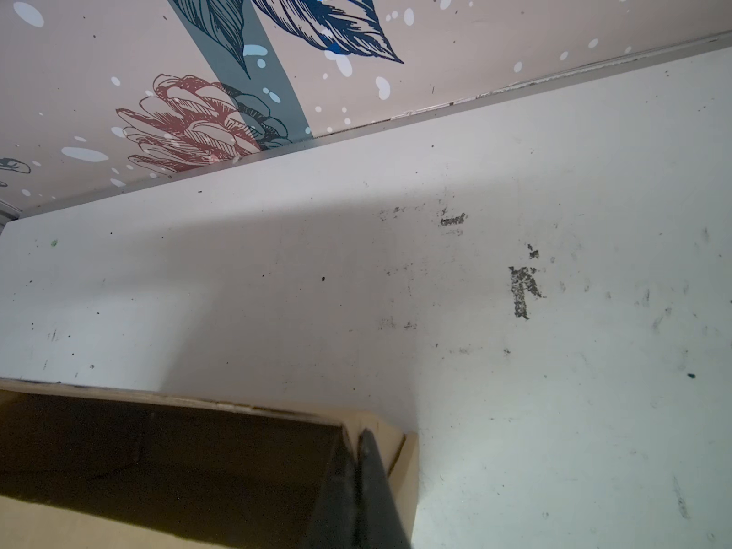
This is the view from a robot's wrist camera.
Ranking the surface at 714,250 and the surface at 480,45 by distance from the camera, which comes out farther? The surface at 480,45.
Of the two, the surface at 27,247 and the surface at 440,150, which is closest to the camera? The surface at 440,150.
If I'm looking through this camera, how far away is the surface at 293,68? Roughly 37.5 cm.
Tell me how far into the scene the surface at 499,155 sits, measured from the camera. Roughly 34.2 cm.
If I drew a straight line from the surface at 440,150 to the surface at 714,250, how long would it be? Roughly 25.1 cm.
